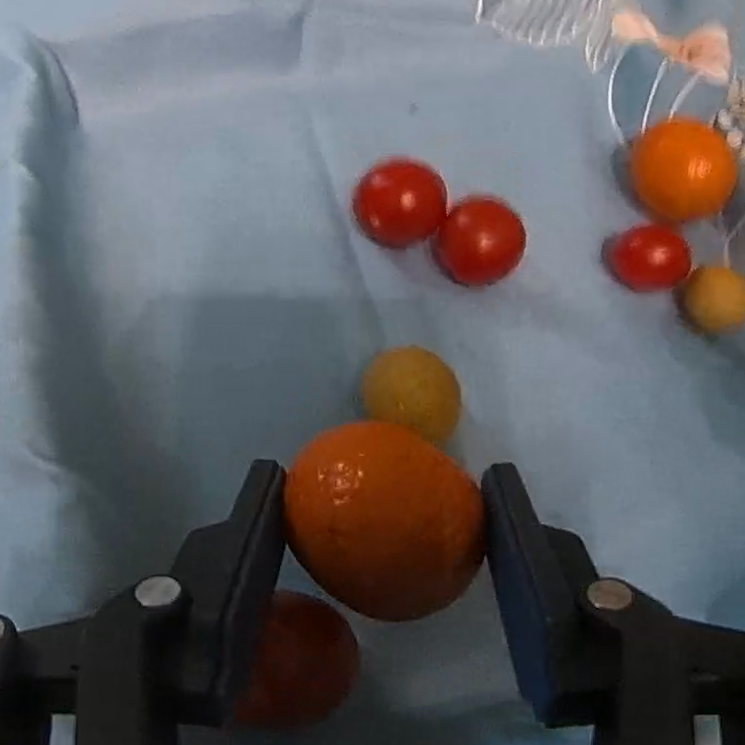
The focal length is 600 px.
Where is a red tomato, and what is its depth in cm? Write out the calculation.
Position in the image: (398, 202)
Endpoints: (353, 203), (446, 203)
Apparent size = 446 - 353 = 93 px
Actual size: about 2.9 cm
Distance from the camera = focal length * actual size / apparent size = 600 * 2.9 / 93 = 18.7 cm
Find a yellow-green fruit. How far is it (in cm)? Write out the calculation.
Position in the image: (409, 388)
Endpoints: (366, 371), (459, 407)
Apparent size = sqrt((459 - 366)^2 + (407 - 371)^2) = 100 px
Actual size: about 2.5 cm
Distance from the camera = focal length * actual size / apparent size = 600 * 2.5 / 100 = 15.0 cm
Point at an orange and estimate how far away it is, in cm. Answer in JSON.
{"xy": [381, 512], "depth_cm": 9.8}
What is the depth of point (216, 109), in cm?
21.0
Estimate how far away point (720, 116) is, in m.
0.233
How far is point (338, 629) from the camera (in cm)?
10.6
